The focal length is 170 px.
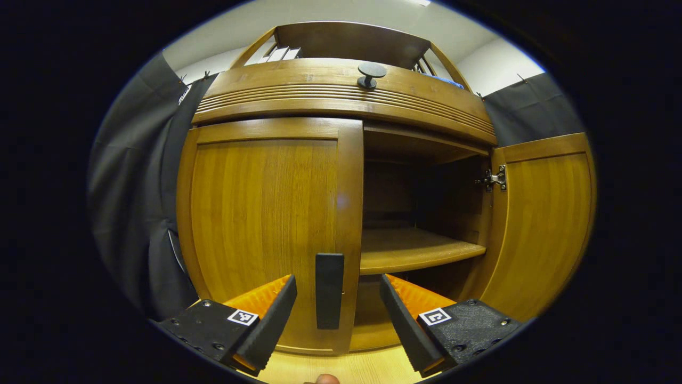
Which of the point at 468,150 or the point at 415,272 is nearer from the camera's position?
the point at 468,150

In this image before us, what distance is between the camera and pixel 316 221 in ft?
0.662

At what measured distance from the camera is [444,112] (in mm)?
214

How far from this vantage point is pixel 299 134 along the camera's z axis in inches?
7.77

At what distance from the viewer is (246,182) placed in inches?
7.54

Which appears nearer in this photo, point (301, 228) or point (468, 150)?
point (301, 228)

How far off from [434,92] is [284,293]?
378 millimetres

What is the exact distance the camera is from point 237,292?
18.4 centimetres

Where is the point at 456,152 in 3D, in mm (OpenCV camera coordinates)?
(227, -95, 268)

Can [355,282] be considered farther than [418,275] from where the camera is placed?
No

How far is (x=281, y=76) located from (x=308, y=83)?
54mm

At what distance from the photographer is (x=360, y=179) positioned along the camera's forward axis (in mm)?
207

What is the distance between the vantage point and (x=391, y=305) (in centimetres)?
9.8

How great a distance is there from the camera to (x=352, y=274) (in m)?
0.202

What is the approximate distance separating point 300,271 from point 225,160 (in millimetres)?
194

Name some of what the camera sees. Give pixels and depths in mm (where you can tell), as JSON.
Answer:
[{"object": "round black knob", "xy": [370, 72], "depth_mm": 171}, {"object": "metal hinge", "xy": [495, 178]}]

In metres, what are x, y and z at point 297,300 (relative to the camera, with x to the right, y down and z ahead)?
(-0.061, 0.170, 0.195)

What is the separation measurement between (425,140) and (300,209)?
0.219 m
